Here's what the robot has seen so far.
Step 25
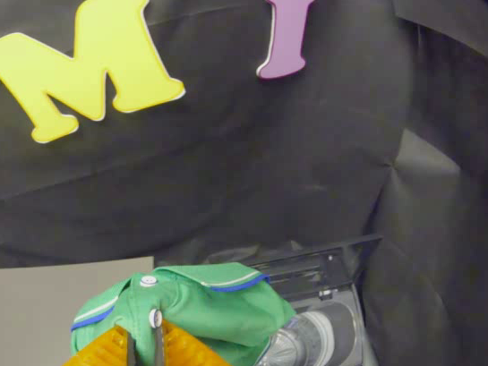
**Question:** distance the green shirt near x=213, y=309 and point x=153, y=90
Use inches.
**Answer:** Estimated: 20.2 in.

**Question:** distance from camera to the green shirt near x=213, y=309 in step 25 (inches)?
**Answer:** Its depth is about 5.6 in.

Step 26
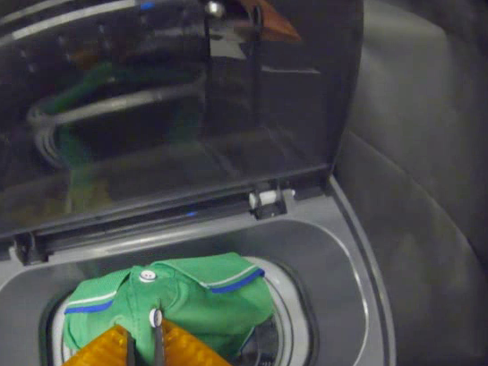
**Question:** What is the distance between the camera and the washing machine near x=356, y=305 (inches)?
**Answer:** It's roughly 7.7 in from the lens.

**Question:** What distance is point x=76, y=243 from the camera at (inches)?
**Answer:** Point x=76, y=243 sits about 8.4 in away.

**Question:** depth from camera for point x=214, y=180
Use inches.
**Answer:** Around 9.2 in.

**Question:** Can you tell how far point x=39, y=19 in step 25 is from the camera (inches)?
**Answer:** About 12.6 in from the camera.

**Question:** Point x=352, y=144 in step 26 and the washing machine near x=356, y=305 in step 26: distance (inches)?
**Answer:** Somewhere around 17.9 in.

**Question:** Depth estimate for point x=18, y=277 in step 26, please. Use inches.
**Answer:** Its depth is about 7.0 in.

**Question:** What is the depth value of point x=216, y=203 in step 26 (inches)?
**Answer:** Point x=216, y=203 in step 26 sits about 9.9 in away.

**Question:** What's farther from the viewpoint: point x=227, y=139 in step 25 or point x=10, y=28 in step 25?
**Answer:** Point x=227, y=139 in step 25 is further away.

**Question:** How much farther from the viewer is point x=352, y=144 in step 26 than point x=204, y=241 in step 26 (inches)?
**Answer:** 13.6 in.

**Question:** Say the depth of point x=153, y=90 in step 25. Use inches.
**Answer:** The camera is 21.0 in from point x=153, y=90 in step 25.

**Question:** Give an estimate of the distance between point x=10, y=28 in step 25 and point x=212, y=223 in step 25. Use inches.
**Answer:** Around 34.5 in, point to point.

